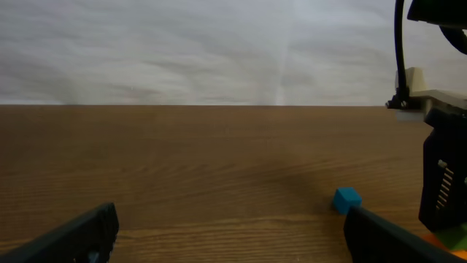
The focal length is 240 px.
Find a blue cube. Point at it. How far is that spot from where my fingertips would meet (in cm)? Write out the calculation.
Where the fingertips would meet: at (228, 219), depth ≈ 9.6 cm
Blue cube: at (347, 198), depth ≈ 33.3 cm
Ahead = object depth − fingertip depth = 33.3 − 9.6 = 23.7 cm
Right of the fingertips ≈ 16.9 cm
Down from the fingertips ≈ 5.8 cm
Total distance = √(ahead² + right² + down²) = √(23.7² + 16.9² + 5.8²) = 29.7 cm
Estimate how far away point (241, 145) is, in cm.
48.5
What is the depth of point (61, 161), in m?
0.401
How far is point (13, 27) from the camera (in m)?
0.500
